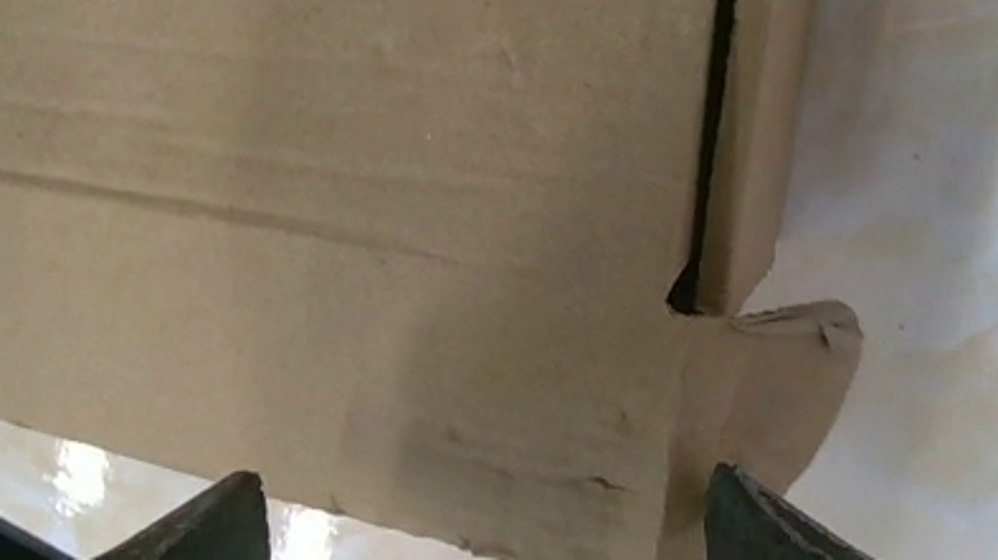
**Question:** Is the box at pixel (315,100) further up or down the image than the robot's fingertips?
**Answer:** up

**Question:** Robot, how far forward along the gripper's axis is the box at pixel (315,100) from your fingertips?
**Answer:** 5 cm

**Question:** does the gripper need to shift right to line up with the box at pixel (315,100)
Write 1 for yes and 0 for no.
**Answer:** 0

